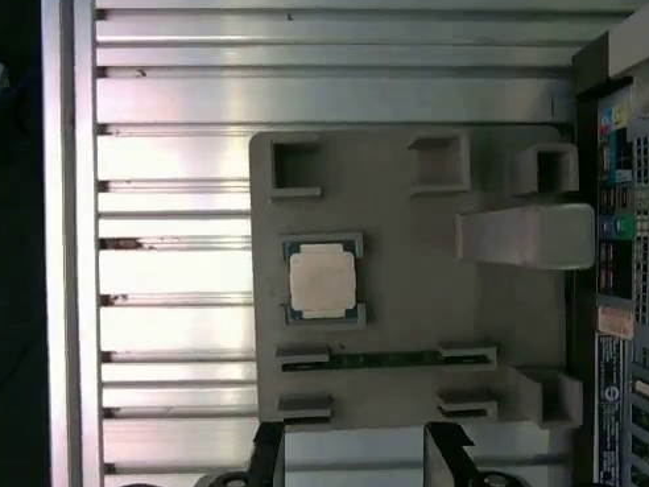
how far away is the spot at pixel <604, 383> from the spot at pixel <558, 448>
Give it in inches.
2.4
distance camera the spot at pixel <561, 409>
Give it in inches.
13.3
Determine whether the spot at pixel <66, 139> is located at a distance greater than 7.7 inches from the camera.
Yes.
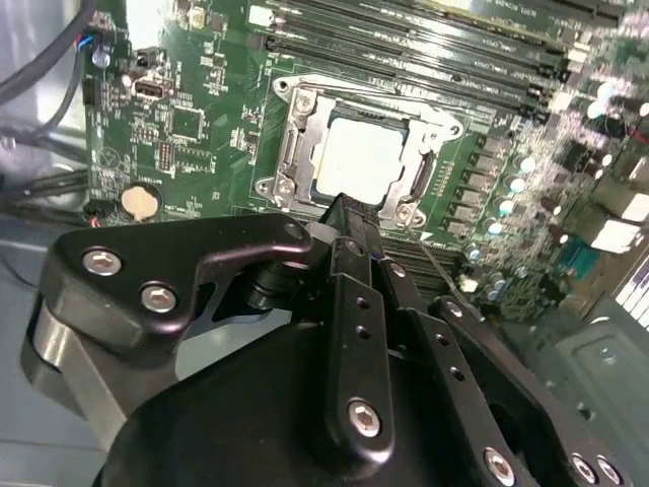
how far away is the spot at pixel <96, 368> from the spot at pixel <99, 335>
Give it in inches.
0.2
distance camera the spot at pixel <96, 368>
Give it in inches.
2.6
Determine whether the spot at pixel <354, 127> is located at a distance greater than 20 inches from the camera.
No.
